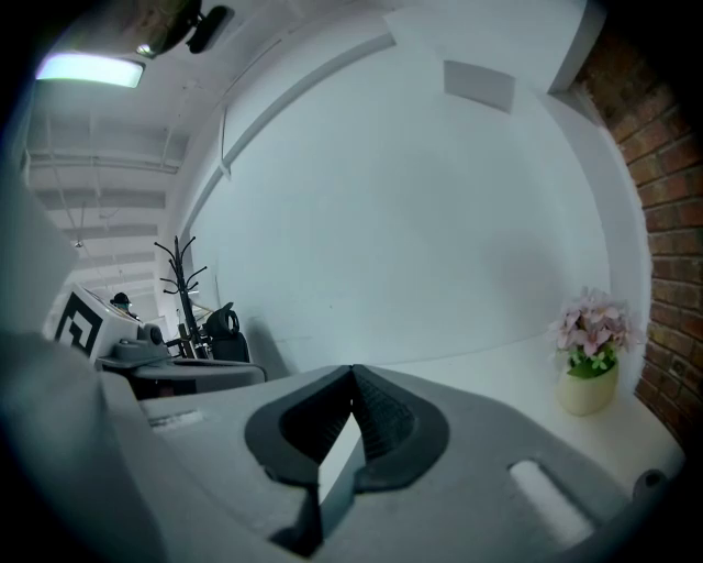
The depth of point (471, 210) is 41 centimeters.
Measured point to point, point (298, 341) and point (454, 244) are 77 centimeters apart.
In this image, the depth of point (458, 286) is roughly 45 centimeters.
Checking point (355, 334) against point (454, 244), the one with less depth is point (454, 244).
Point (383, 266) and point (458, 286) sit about 25 centimeters from each other.
